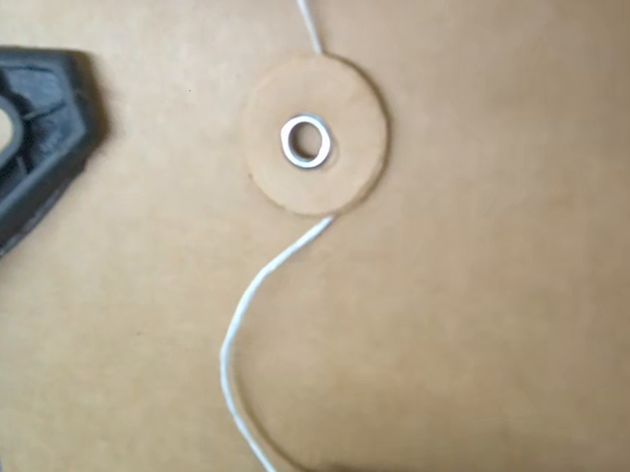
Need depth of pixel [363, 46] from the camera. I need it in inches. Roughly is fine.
3 in
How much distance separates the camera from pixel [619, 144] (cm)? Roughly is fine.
7 cm
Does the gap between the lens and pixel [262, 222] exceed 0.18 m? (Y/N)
N
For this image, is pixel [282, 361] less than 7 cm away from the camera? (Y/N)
N
